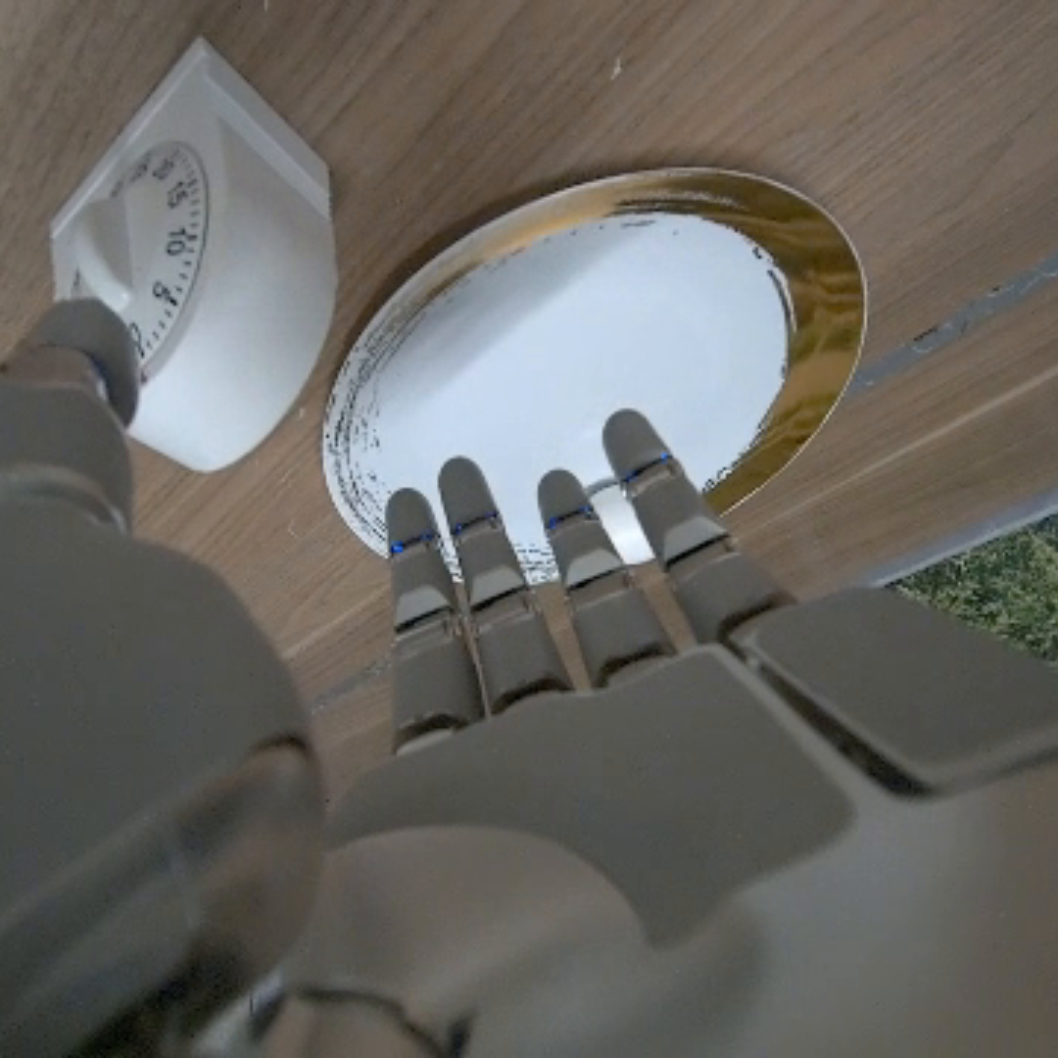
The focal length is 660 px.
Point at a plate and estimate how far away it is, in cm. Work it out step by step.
Location: (650, 295)
Edges: (349, 523), (836, 227)
Apparent span = √((836 - 349)² + (523 - 227)²) = 570 px
Actual span ≈ 24.3 cm
Distance from the camera = focal length × actual span / apparent span = 660 × 24.3 / 570 = 28.1 cm
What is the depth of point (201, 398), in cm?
16.5
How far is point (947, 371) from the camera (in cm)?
36.1
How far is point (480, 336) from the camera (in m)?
0.275
